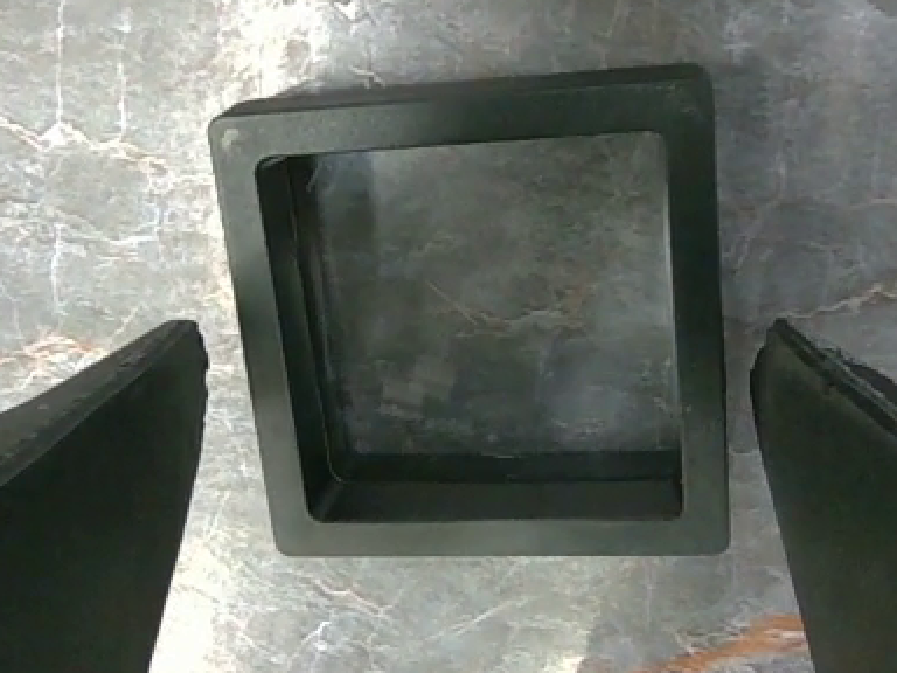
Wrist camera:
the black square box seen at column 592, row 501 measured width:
72 mm
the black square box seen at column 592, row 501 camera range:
156 mm
